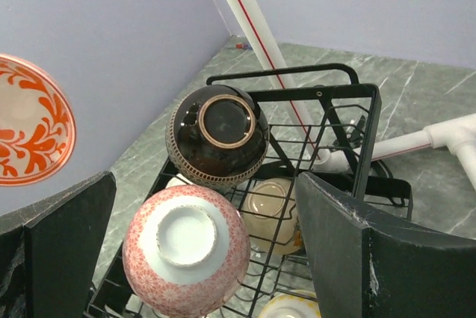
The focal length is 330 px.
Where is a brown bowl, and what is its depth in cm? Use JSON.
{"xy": [218, 135], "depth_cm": 29.7}
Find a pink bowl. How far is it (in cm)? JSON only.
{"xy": [186, 258], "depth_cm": 24.3}
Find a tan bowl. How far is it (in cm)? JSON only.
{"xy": [272, 215], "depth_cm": 44.1}
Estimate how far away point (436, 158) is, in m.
0.466
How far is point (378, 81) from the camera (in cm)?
60.4
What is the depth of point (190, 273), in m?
0.244
